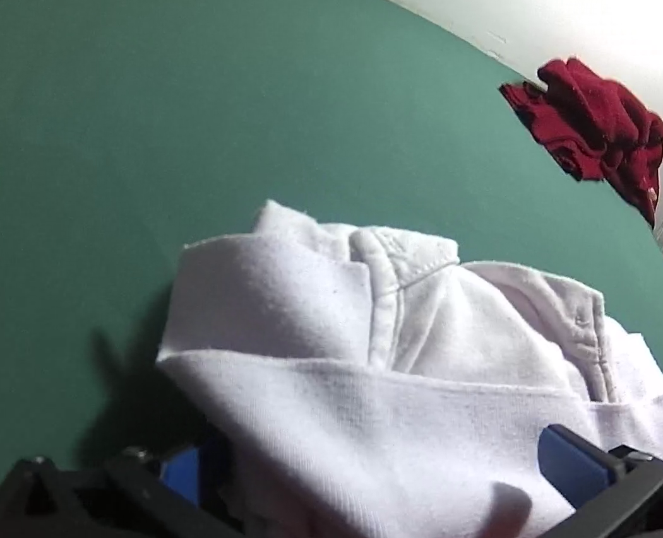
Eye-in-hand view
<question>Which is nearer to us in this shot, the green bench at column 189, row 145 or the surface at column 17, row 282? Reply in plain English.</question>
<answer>The closer one is the surface at column 17, row 282.</answer>
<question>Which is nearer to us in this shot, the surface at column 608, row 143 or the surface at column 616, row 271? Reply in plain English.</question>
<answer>The closer one is the surface at column 616, row 271.</answer>
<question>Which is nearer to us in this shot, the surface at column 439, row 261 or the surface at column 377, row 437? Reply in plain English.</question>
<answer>The closer one is the surface at column 377, row 437.</answer>
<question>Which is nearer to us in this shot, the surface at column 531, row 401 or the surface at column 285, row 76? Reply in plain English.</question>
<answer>The closer one is the surface at column 531, row 401.</answer>
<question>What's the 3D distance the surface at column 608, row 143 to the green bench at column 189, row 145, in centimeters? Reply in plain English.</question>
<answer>53.1 cm or so.</answer>
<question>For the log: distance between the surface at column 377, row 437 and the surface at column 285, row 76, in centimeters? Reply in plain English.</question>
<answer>Just about 28.0 cm.</answer>
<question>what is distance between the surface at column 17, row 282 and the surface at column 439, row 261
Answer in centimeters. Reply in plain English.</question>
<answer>They're about 17.1 cm apart.</answer>
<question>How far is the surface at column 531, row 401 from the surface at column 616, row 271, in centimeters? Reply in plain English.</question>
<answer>Somewhere around 33.6 cm.</answer>
